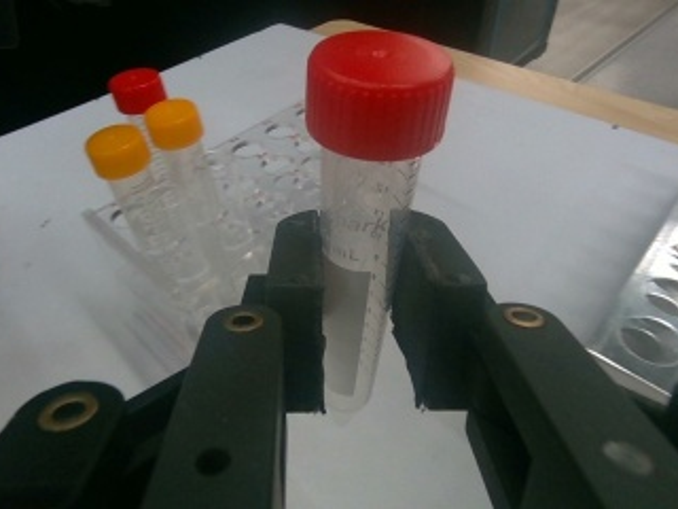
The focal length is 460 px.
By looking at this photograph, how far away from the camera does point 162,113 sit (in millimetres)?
171

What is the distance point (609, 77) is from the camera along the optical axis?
194.6 centimetres

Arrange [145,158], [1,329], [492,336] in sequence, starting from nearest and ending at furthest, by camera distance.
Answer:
[492,336]
[145,158]
[1,329]

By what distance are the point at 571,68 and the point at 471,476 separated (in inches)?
87.61

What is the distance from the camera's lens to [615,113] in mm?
429

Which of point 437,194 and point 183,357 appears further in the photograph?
point 437,194

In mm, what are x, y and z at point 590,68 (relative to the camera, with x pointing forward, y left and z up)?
(2001, -1076, 796)

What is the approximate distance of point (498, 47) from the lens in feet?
5.186

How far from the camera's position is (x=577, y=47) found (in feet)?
7.106

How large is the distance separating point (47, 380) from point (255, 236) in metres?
0.137

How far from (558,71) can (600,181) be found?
196.8 cm

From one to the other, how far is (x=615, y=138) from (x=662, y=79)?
201.1 centimetres

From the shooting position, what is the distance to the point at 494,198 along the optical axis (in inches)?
12.59

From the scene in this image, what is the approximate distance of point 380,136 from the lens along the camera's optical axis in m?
0.060

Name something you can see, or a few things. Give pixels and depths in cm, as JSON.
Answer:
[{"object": "red cap", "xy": [380, 81], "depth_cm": 5.7}]

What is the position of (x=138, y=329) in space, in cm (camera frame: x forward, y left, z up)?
(25.1, 11.1, -4.2)

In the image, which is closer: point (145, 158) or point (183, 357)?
point (145, 158)

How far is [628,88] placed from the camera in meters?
1.874
